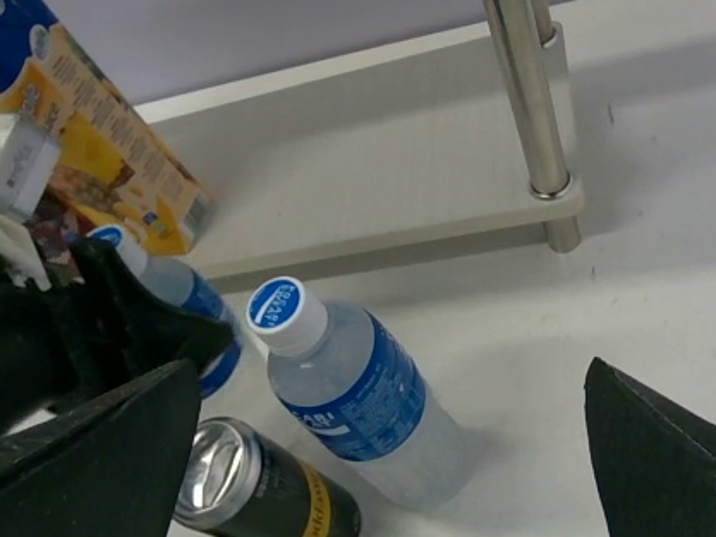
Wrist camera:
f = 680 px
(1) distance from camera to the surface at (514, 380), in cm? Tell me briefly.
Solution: Looking through the camera, the surface at (514, 380) is about 45.6 centimetres away.
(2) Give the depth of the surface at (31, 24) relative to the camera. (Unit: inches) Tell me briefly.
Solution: Measured from the camera, the surface at (31, 24) is 17.2 inches away.
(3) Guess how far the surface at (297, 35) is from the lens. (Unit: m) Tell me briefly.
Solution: From the viewpoint of this photo, the surface at (297, 35) is 0.742 metres away.
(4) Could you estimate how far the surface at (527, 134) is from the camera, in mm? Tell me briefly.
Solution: Along the camera's viewing axis, the surface at (527, 134) is 412 millimetres out.
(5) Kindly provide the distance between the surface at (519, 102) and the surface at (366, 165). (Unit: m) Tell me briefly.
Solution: Measured point to point, the surface at (519, 102) and the surface at (366, 165) are 0.170 metres apart.
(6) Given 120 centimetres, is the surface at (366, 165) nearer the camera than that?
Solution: Yes
